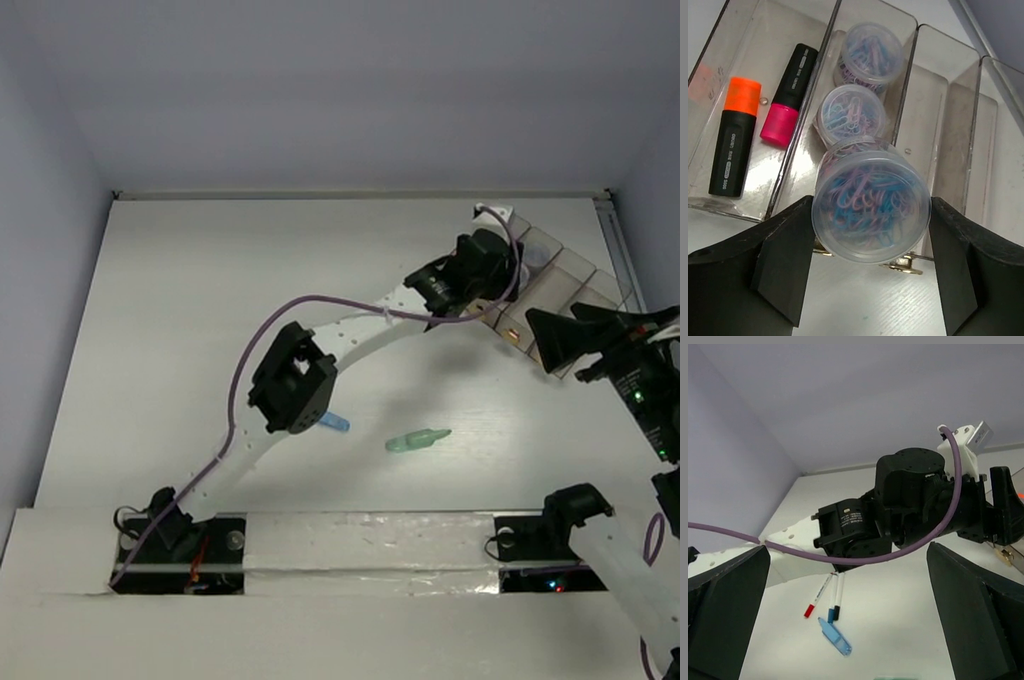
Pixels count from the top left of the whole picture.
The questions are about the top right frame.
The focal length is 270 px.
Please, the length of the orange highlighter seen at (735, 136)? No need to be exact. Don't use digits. eleven centimetres
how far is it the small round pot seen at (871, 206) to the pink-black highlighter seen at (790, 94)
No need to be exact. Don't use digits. seventeen centimetres
